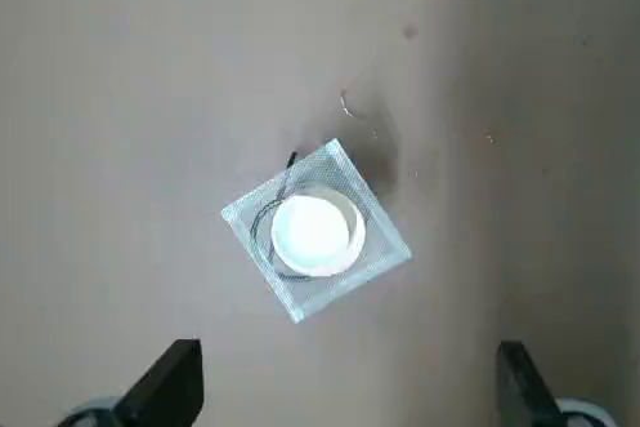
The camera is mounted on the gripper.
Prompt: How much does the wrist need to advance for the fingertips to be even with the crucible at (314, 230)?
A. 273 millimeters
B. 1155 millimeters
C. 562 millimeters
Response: A

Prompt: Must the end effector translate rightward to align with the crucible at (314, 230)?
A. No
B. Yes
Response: A

